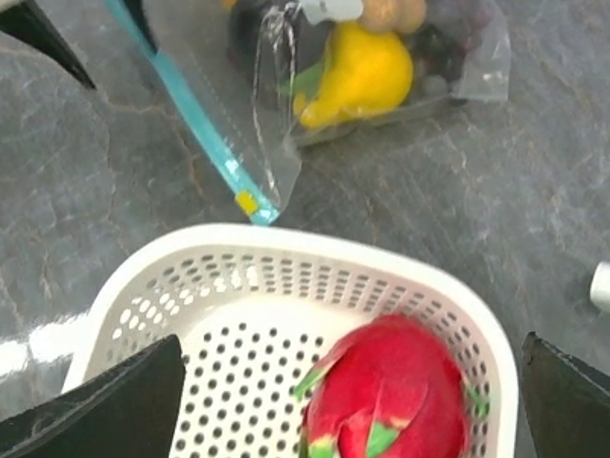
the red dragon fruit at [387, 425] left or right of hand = right
